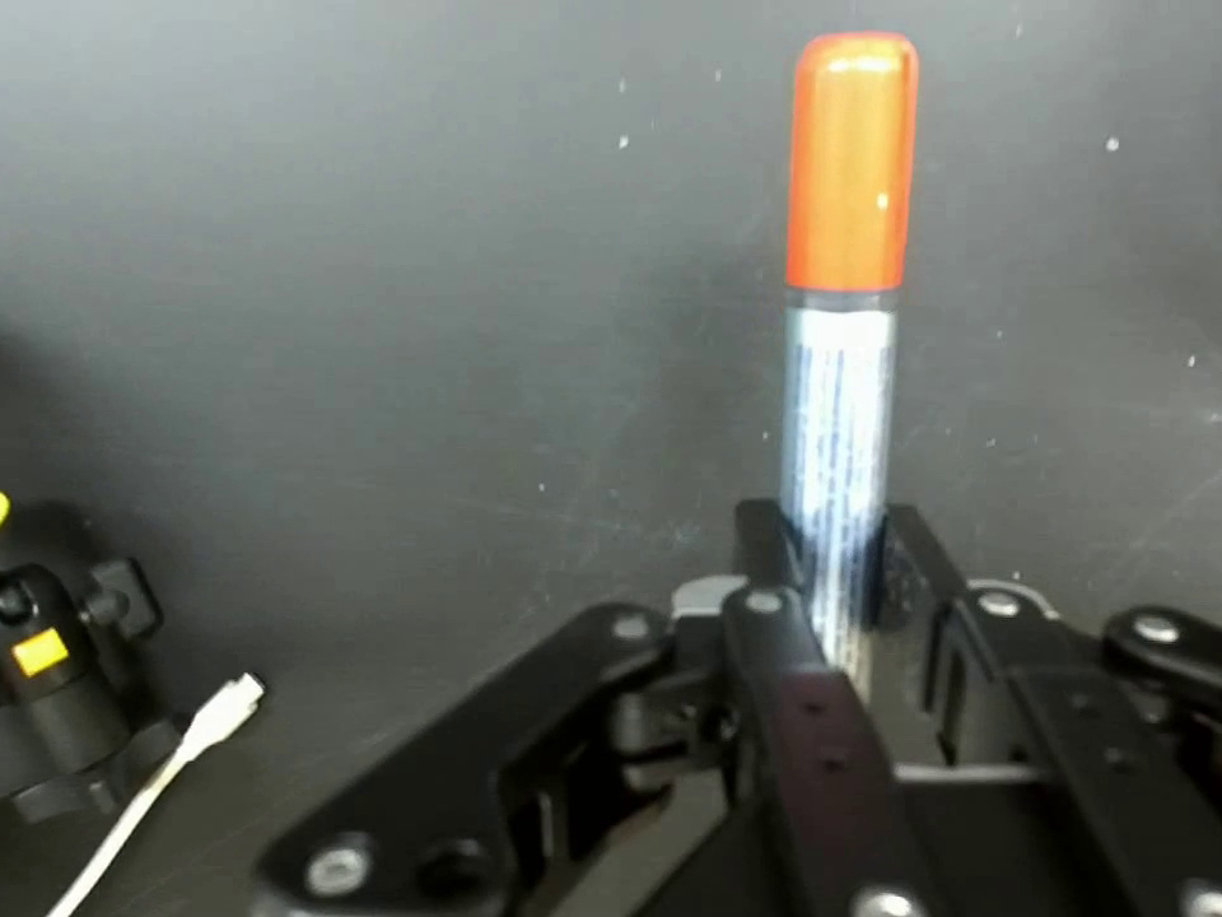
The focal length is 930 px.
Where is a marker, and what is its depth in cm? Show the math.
Pixel: (856, 68)
Endpoints: (787, 358), (891, 364)
Size in the image = √((891 − 787)² + (364 − 358)²) = 104 px
Real size ≈ 1.7 cm
Depth = focal length × real size ÷ size in the image = 930 × 1.7 ÷ 104 = 15.2 cm
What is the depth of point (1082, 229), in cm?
23.8
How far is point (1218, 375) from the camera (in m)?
0.246
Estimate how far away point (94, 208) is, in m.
0.254
